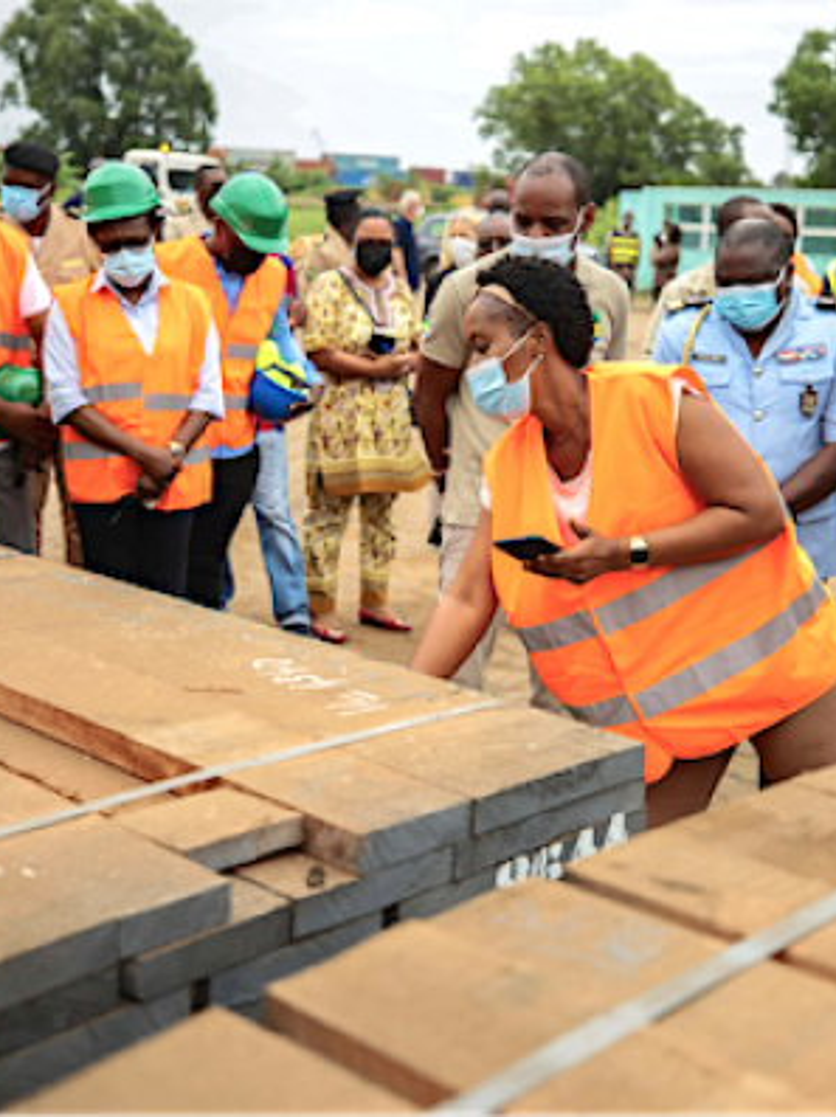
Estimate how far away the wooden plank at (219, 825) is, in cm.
192.0
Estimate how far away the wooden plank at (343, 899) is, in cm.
190.3
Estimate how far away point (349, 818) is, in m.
1.987
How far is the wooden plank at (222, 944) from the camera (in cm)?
175.9
